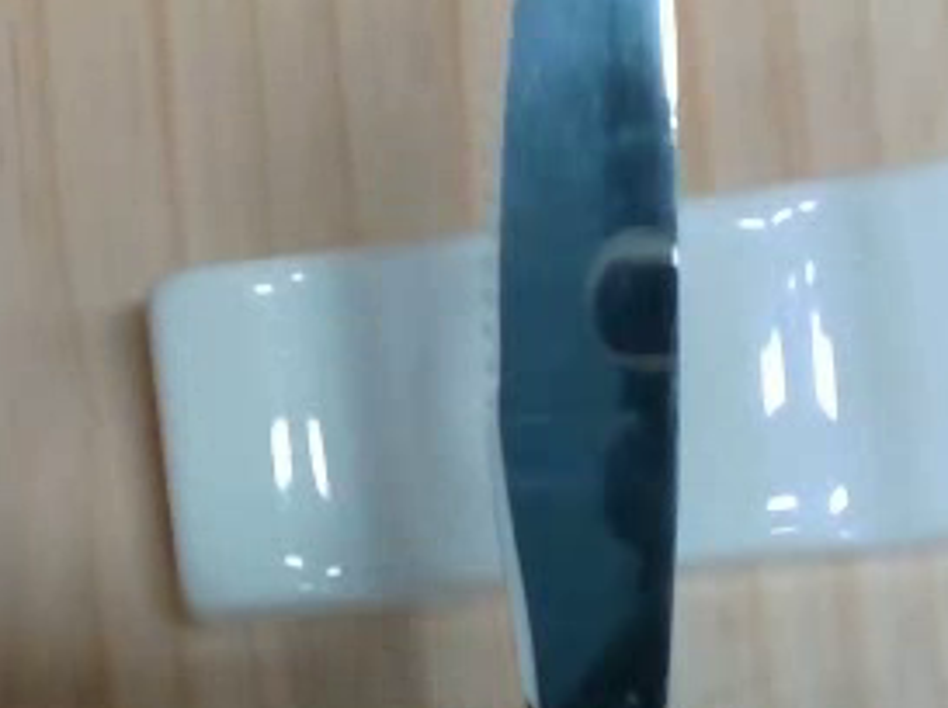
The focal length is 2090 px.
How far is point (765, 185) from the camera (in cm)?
26.2
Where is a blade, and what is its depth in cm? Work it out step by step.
Position in the image: (592, 175)
Opposite edges: (501, 281), (675, 281)
Apparent size = 675 - 501 = 174 px
Real size ≈ 1.4 cm
Distance from the camera = focal length · real size / apparent size = 2090 · 1.4 / 174 = 16.8 cm
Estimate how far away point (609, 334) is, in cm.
17.8
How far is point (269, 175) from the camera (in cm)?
27.4
